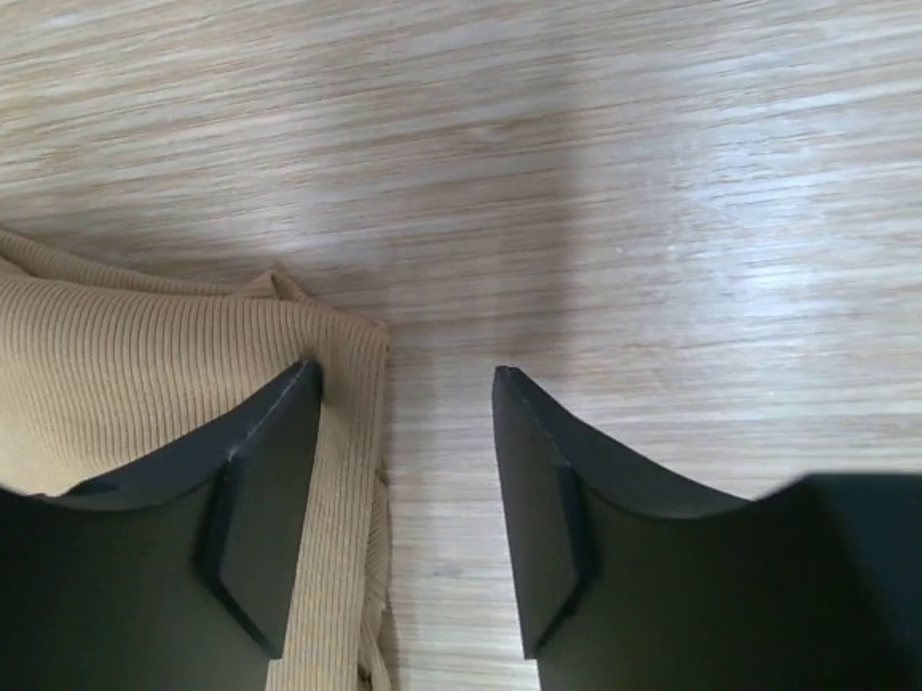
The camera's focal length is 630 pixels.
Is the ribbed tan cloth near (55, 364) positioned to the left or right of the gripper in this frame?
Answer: Left
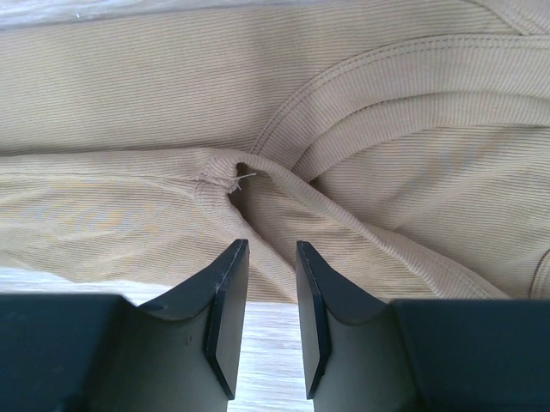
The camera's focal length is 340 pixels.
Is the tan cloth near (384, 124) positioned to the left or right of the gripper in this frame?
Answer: Right
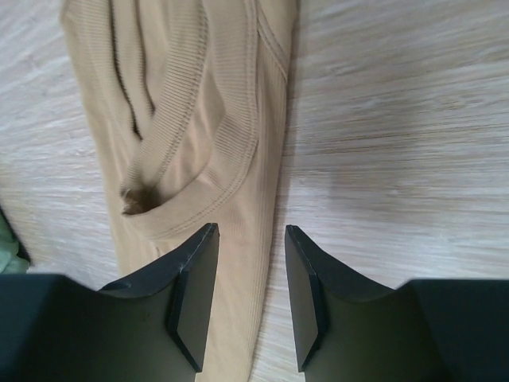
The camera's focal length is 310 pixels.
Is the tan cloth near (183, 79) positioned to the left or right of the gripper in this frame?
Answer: Left
